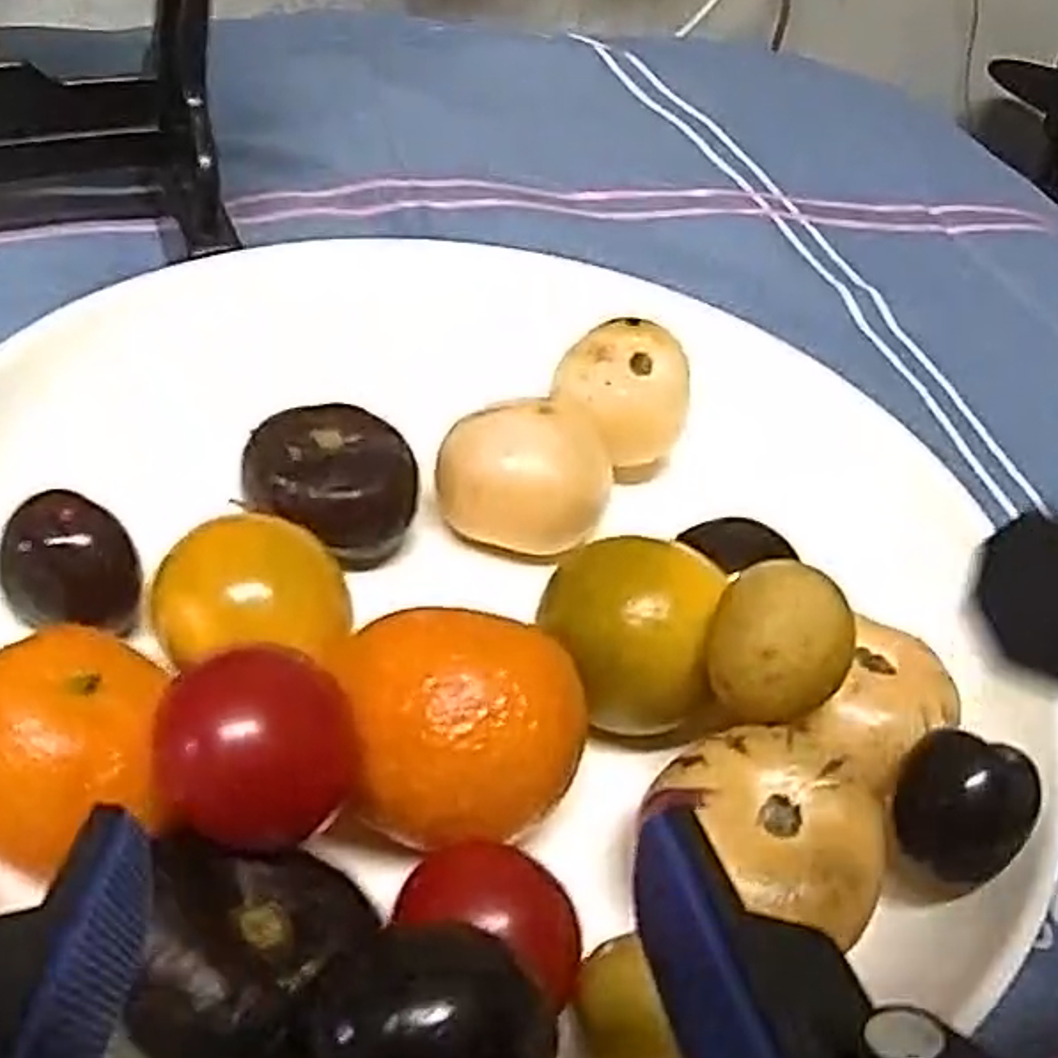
Q: From the middle of the image, which direction, right or left, should a sideways sweep go so that it meets the red tomato located at <254, 736> on its way to the border?
A: left
Q: If I tell someone to run a cable straight from the camera to one object, which needs more cable, the dark brown fruit located at <332, 472> or the red tomato located at <254, 736>?
A: the dark brown fruit
Q: If each object's y is its pixel distance from the top edge of the image, which is nearer zero, the red tomato located at <254, 736> or the dark brown fruit located at <332, 472>?
A: the dark brown fruit
Q: Sorting items by how far they are from the camera, closest first, does the red tomato located at <254, 736> come after the dark brown fruit located at <332, 472>?
A: no
Q: Should someone behind the camera, looking the same way, grab the red tomato located at <254, 736> with their left or right hand if they want to reach across their body?
A: right
